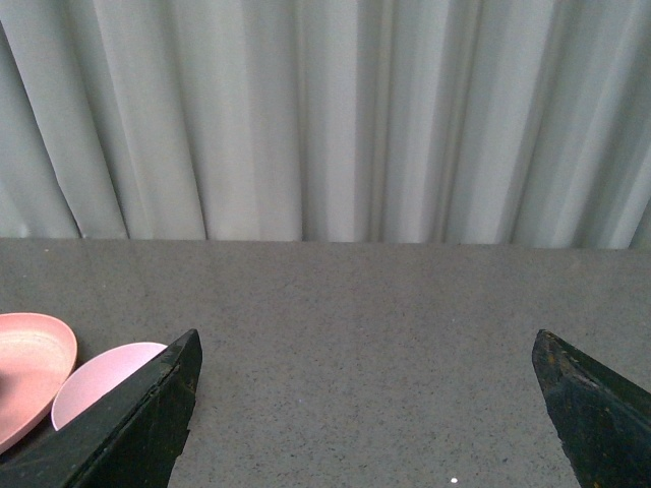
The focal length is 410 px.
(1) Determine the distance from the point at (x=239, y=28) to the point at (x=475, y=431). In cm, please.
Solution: 56.4 cm
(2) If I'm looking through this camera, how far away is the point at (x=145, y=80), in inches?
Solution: 22.5 in
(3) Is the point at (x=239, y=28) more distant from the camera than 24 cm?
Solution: yes
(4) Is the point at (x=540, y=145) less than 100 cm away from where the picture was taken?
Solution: yes
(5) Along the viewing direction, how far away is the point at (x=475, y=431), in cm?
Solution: 39.7 cm
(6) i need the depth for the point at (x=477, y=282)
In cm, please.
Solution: 61.5 cm
